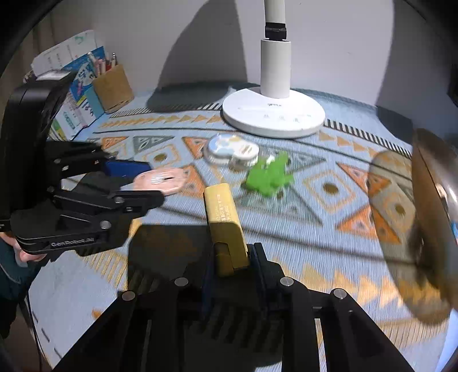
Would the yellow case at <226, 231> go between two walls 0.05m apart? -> Yes
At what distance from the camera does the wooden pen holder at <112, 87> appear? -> Around 0.298m
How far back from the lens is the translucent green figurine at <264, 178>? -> Around 0.153m
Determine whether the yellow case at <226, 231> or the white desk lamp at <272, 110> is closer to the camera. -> The yellow case
